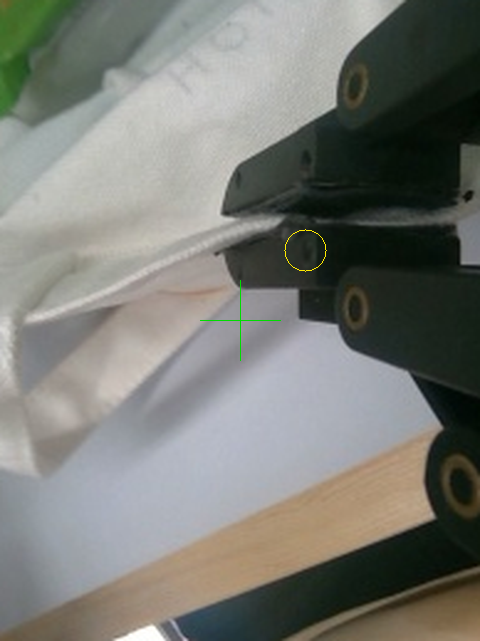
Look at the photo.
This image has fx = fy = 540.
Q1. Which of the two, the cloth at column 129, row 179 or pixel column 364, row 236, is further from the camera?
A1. the cloth at column 129, row 179

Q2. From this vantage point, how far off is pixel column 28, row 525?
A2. 25.0 cm

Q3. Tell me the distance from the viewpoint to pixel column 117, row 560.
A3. 23.1 cm

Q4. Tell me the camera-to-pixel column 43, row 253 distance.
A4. 15.4 cm

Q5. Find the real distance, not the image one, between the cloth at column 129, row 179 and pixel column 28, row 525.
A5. 18.0 cm

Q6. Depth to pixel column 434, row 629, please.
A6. 24.5 cm

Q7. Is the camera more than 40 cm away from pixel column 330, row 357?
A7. no

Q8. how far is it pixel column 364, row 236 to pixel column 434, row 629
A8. 23.1 cm

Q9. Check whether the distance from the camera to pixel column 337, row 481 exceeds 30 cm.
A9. no

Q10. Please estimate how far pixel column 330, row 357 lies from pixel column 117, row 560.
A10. 13.5 cm

